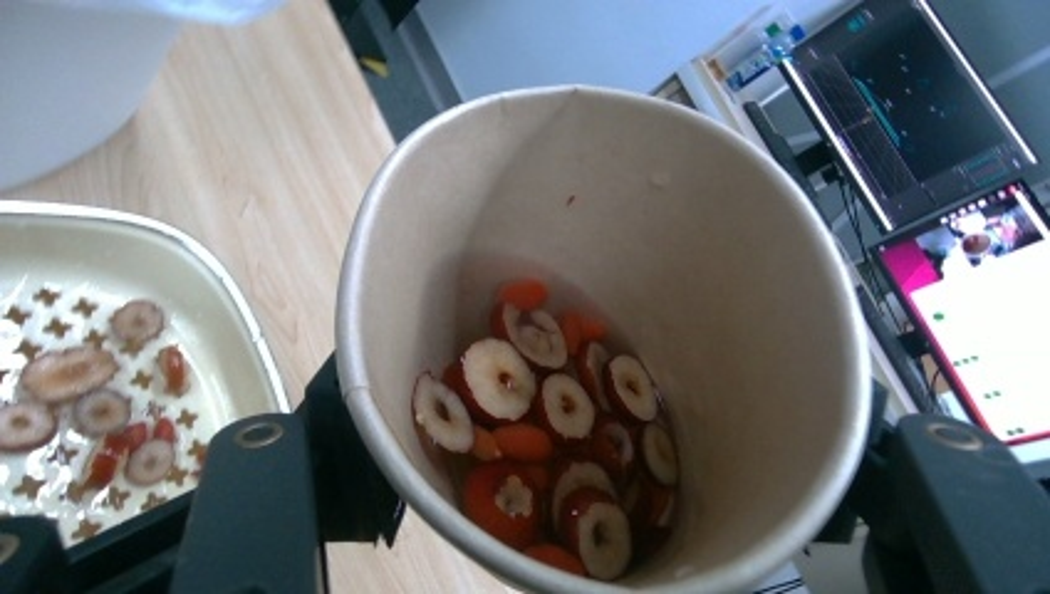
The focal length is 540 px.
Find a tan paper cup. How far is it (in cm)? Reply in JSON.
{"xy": [578, 186], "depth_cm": 12.0}
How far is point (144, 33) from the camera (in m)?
0.257
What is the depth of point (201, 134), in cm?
38.1
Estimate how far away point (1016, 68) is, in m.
1.549
